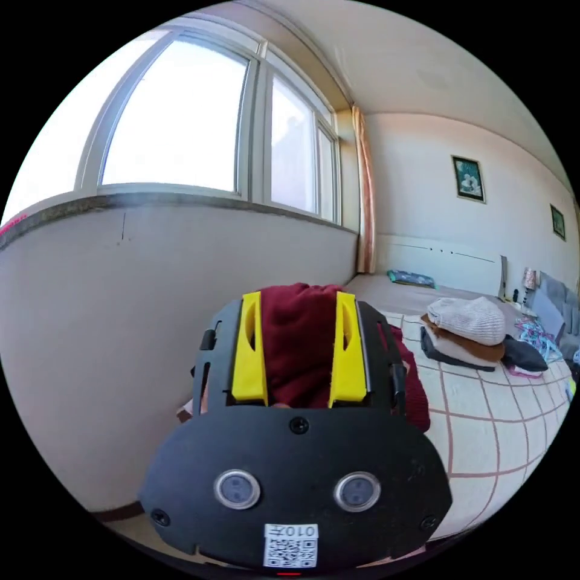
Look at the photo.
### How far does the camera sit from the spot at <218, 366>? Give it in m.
0.071 m

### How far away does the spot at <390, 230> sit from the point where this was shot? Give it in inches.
83.3 in

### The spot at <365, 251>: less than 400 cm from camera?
Yes

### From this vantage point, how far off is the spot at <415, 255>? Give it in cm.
200.8 cm

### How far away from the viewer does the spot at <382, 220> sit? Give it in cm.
212.9 cm

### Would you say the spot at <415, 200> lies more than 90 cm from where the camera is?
Yes

